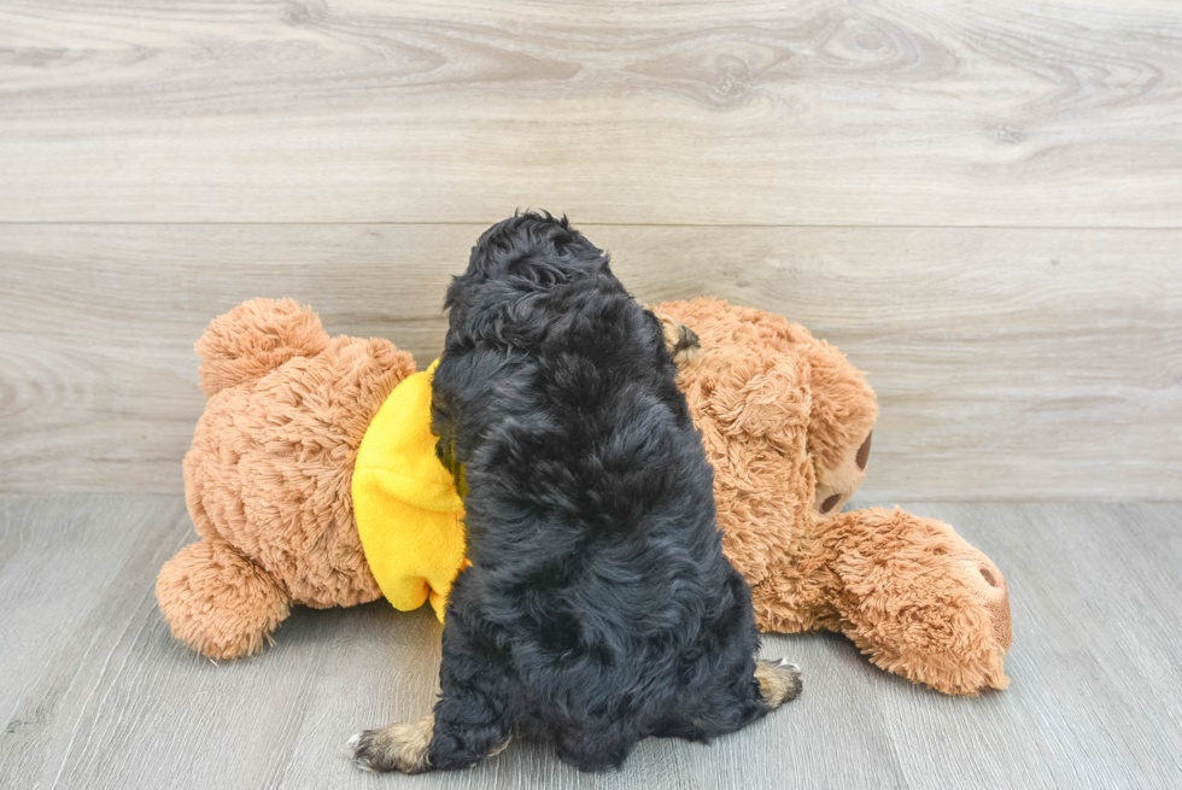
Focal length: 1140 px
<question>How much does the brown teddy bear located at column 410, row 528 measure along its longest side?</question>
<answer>47.8 cm.</answer>
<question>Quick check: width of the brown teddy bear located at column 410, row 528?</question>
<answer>22.1 cm.</answer>
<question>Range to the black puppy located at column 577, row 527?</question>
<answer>54.1 cm.</answer>
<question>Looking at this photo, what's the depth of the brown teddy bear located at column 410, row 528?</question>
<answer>63.8 cm.</answer>
